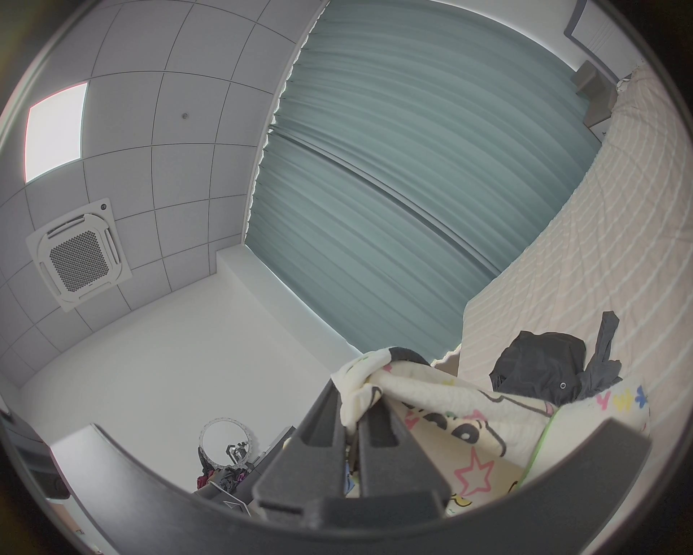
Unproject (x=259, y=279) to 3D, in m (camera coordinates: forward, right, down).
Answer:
(2.288, -1.116, 0.026)

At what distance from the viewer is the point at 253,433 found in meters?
1.326

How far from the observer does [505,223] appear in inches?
39.16

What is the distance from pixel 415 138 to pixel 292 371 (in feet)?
8.135

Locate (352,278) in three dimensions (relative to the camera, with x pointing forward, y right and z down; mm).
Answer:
(1825, 66, 12)

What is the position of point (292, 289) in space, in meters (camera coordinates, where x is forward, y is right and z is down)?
(2.375, -0.693, 0.162)

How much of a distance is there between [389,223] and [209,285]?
2455 millimetres

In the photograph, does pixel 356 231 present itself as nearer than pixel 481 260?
No

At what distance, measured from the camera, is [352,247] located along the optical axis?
1.693m

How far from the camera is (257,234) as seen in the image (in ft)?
7.732

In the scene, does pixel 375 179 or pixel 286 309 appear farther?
pixel 286 309

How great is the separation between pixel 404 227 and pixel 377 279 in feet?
1.741

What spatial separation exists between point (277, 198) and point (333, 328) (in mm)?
1663

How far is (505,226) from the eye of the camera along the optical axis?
1.004m

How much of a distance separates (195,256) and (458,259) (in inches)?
112.31

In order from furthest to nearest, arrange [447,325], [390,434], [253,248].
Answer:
[253,248] > [447,325] > [390,434]

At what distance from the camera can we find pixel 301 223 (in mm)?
1897

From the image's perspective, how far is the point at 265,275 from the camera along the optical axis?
237.8 cm

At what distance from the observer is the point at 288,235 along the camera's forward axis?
2.052 metres

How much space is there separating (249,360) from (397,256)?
74.18 inches

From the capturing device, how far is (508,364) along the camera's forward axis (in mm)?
356

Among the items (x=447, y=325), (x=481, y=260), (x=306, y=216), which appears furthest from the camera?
(x=306, y=216)

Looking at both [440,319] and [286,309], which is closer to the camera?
[440,319]
